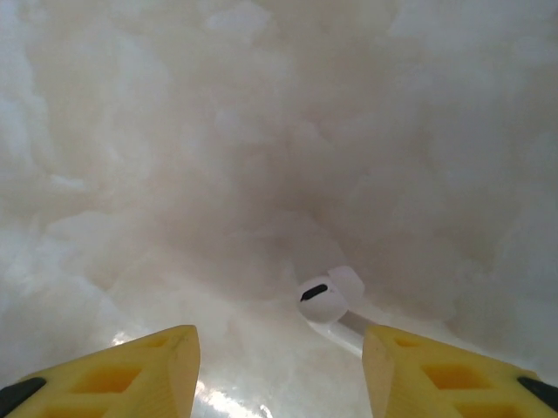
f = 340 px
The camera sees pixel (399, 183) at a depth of 11 cm.
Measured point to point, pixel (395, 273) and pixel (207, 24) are 11 cm apart.
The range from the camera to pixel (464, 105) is 11 cm.
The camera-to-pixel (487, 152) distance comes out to 11 cm.
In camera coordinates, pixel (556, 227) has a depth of 11 cm.
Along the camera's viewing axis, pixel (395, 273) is 11 cm out.
